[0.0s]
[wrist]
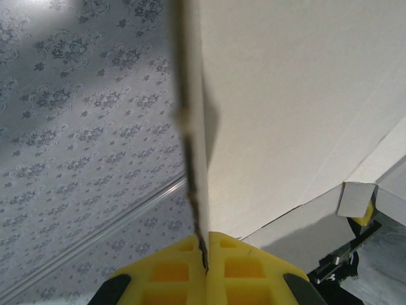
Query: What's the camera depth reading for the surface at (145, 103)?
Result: 51.4 centimeters
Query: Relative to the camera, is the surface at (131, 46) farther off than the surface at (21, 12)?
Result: yep
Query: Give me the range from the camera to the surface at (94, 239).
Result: 84.1 centimeters
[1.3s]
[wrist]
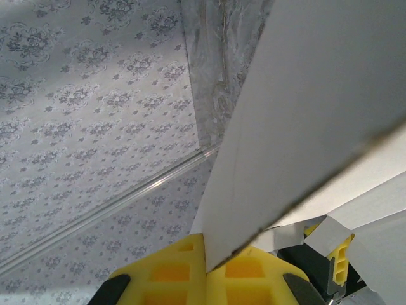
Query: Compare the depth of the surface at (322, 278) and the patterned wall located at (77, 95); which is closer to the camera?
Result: the surface at (322, 278)
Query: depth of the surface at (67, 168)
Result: 58.8 centimeters
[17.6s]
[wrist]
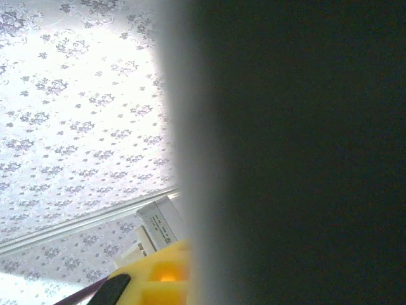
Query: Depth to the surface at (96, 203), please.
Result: 82.4 centimeters
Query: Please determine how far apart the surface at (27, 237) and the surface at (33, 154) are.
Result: 45.9 centimeters
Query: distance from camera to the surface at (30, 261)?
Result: 82.1 centimeters
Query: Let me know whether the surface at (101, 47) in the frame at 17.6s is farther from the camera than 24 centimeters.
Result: yep
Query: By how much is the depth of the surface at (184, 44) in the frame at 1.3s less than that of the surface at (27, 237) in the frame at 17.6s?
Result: 35.8 centimeters
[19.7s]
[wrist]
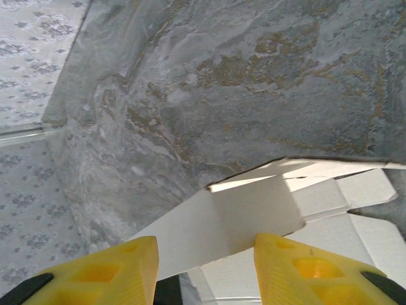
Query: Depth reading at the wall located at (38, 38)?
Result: 39.9 centimeters
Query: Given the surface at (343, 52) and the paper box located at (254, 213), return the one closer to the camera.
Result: the paper box located at (254, 213)
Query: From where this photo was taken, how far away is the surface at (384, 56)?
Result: 14.8 centimeters
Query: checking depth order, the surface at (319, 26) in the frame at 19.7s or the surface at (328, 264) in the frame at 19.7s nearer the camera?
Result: the surface at (328, 264) in the frame at 19.7s
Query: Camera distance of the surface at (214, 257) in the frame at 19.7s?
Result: 9.7 centimeters
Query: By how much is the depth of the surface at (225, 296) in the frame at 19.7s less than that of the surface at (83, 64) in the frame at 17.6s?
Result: 12.2 centimeters
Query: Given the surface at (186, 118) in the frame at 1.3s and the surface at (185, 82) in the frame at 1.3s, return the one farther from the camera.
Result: the surface at (186, 118) in the frame at 1.3s
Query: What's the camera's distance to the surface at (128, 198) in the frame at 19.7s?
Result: 42.9 centimeters
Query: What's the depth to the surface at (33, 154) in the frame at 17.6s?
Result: 54.9 centimeters
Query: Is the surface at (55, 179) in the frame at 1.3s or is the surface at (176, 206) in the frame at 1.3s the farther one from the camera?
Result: the surface at (176, 206) in the frame at 1.3s
